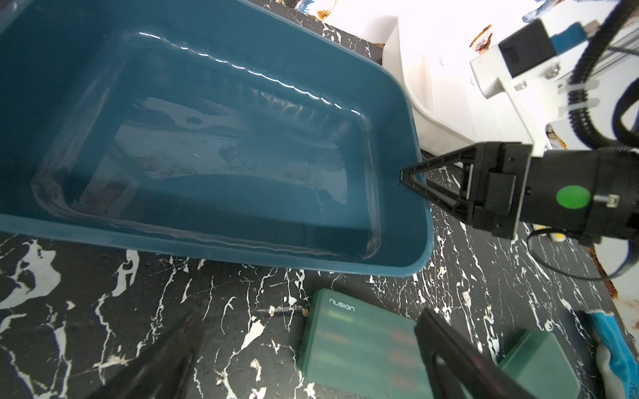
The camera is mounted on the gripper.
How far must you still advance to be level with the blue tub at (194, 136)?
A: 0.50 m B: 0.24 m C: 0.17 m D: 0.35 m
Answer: C
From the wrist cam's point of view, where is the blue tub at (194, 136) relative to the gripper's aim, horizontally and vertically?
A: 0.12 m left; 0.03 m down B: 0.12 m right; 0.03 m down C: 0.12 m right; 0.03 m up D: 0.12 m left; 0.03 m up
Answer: D
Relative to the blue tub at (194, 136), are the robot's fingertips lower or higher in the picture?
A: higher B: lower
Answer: B
